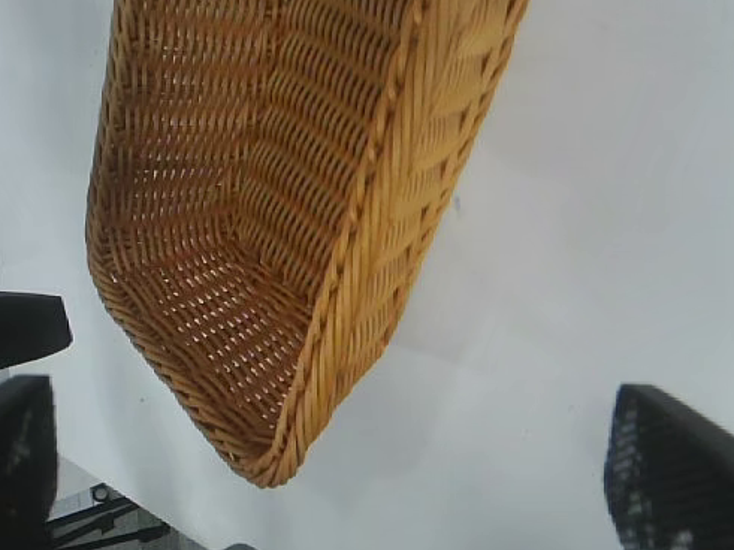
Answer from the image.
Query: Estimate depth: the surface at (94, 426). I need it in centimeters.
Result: about 68.1 cm
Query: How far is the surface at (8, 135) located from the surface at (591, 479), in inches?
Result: about 25.1 in
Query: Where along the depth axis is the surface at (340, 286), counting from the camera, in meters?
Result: about 0.255 m
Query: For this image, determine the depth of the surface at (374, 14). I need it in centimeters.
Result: about 33.4 cm
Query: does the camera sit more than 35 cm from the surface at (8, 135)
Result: yep
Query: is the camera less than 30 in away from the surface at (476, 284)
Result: yep
